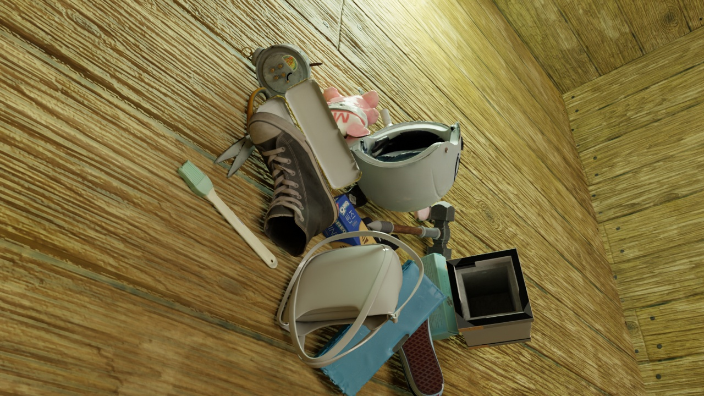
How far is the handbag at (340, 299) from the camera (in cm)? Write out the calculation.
Edges: (292, 343), (417, 254)
Actual span parallel to the image plane ≈ 22.8 cm
Apparent span = √((417 − 292)² + (343 − 254)²) = 153 px
Focal length ≈ 500 px
Depth = focal length × actual span / apparent span = 500 × 22.8 / 153 = 74.5 cm
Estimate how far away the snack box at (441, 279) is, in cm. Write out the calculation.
Edges: (431, 253), (446, 338)
Actual span parallel to the image plane ≈ 18.5 cm
Apparent span = √((446 − 431)² + (338 − 253)²) = 86 px
Depth = focal length × actual span / apparent span = 500 × 18.5 / 86 = 107.6 cm
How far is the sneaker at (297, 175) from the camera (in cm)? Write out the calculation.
Edges: (272, 113), (295, 256)
Actual span parallel to the image plane ≈ 23.8 cm
Apparent span = √((295 − 272)² + (256 − 113)²) = 145 px
Depth = focal length × actual span / apparent span = 500 × 23.8 / 145 = 82.1 cm
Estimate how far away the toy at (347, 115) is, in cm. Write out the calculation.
Edges: (325, 88), (368, 135)
Actual span parallel to the image plane ≈ 12.8 cm
Apparent span = √((368 − 325)² + (135 − 88)²) = 64 px
Depth = focal length × actual span / apparent span = 500 × 12.8 / 64 = 100.0 cm
